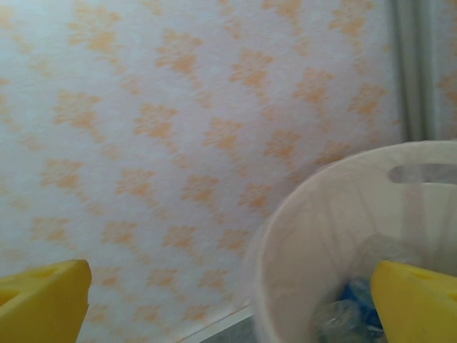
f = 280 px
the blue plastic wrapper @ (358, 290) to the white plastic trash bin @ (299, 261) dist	11.0 centimeters.
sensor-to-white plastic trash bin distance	31.8 centimeters.
